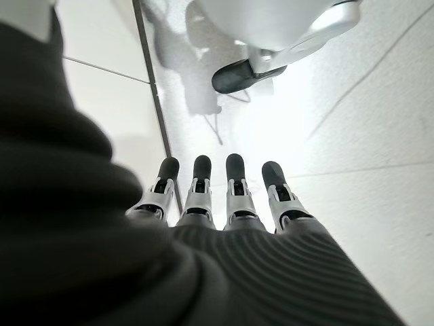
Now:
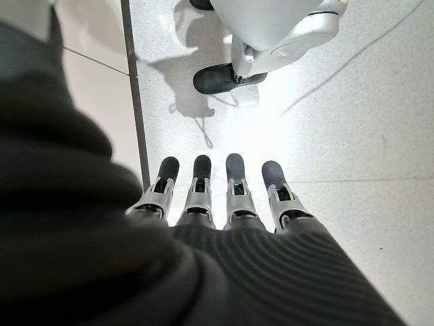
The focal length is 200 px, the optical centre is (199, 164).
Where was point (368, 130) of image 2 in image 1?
[404, 111]
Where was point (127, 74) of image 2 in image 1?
[148, 82]
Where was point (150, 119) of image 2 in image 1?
[171, 123]
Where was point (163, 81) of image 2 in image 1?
[180, 84]
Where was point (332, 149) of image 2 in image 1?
[366, 135]
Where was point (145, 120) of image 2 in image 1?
[167, 125]
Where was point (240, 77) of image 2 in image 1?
[259, 74]
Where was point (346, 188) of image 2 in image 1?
[384, 175]
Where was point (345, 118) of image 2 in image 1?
[378, 101]
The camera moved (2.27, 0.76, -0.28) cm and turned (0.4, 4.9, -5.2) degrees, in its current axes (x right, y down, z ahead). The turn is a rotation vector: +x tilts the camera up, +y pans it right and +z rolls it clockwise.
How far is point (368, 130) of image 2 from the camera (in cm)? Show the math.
In image 1: (404, 111)
Lens distortion: small
Corrected for the turn = (404, 111) rotated by (-0.4, -4.9, 5.2) degrees = (375, 133)
Parallax in x = 375 - 368 = 7 px, too small to triangulate
Depth by eye ≈ 49.9 cm
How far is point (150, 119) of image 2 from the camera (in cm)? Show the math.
In image 1: (171, 123)
Lens distortion: small
Corrected for the turn = (171, 123) rotated by (-0.4, -4.9, 5.2) degrees = (157, 121)
Parallax in x = 157 - 150 = 7 px, too small to triangulate
Depth by eye ≈ 56.6 cm
